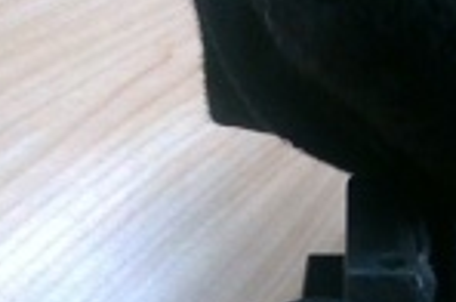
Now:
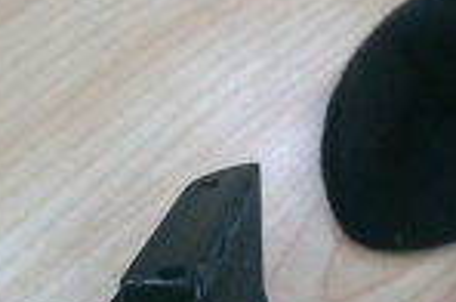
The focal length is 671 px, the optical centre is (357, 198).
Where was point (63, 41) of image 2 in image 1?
out of view
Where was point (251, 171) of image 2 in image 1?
on the gripper
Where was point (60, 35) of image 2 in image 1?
out of view
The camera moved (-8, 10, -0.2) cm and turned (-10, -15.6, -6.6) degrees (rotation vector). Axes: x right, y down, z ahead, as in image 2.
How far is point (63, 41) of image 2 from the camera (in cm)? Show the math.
Match in image 1: out of view, so can't triangulate
Depth ~ 16.2 cm
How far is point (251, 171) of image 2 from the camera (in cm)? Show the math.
Match in image 1: it moves with the camera, so can't triangulate
Depth ~ 10.0 cm
